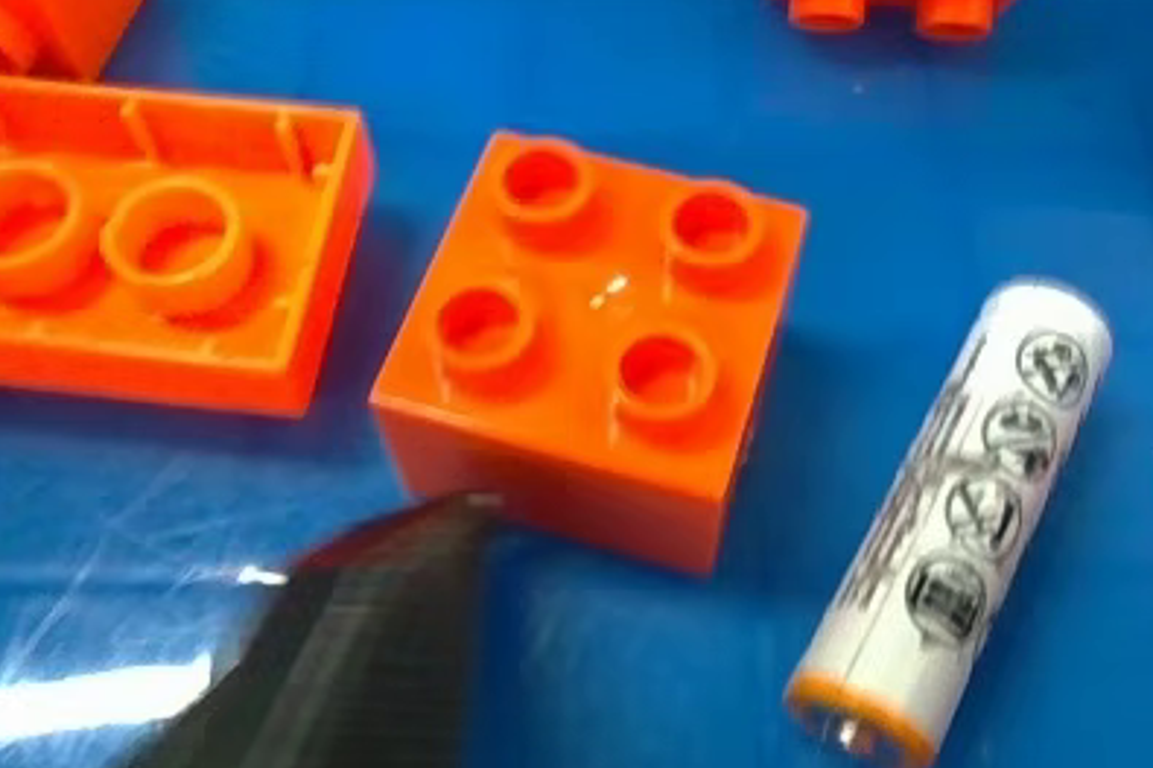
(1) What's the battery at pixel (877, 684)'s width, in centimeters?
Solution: Approximately 1.3 cm.
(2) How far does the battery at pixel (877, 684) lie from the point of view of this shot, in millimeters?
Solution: About 97 mm from the camera.
